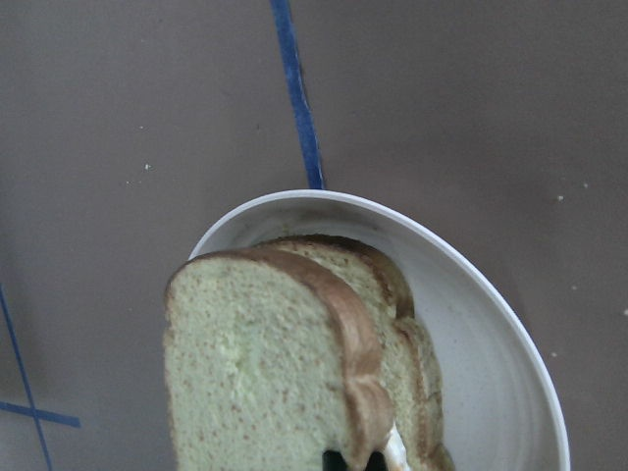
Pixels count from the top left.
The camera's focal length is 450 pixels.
Input: Measure how far point (451, 78) and point (297, 252) are from each other. Measure in metres.
Output: approximately 0.09 meters
Input: Looking at this photo, what's the depth of point (297, 380)? Measure in metres.
Output: approximately 0.15 meters
Input: Is distance camera to point (328, 417) smaller than 0.2 meters?
Output: yes
Input: How far is it from point (587, 439) over to point (297, 380)? Measure in metres.
Output: approximately 0.12 meters
Input: is point (286, 371) nearer to camera compared to point (587, 439)
Output: yes
